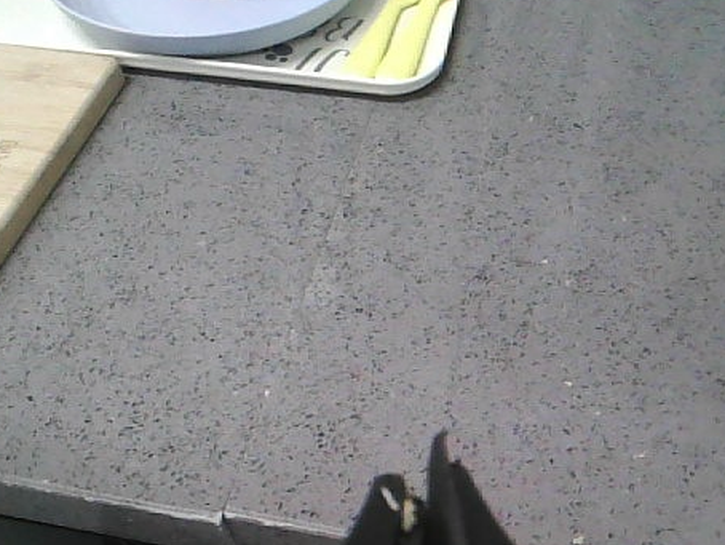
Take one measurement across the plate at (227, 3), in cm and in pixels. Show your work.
Real size ≈ 18.7 cm
Edges: (56, 3), (347, 3)
Size in pixels = 347 − 56 = 291 px
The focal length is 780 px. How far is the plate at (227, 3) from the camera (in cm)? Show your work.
Distance = focal length × real size / size in pixels = 780 × 18.7 / 291 = 50.1 cm
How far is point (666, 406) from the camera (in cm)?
34.5
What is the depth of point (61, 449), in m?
0.334
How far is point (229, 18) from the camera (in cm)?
53.4
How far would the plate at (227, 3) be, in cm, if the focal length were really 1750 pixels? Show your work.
Distance = focal length × real size / size in pixels = 1750 × 18.7 / 291 = 112.5 cm
